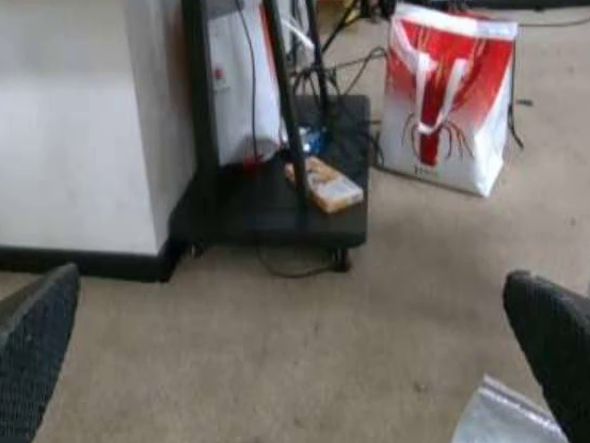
[request] Depth estimate for pixel [574, 278], please. In centimetres, please. Digits only.
[reply] 103.7
[request] Which one is deeper in the image, pixel [456, 212] or pixel [139, 0]?
[reply] pixel [456, 212]
[request] Find the distance between pixel [218, 428] and pixel [82, 200]. In centimetres, please. Digits only.
[reply] 47.3
[request] From the camera's point of view, which is nearer: pixel [82, 200] or pixel [218, 428]?
[reply] pixel [218, 428]
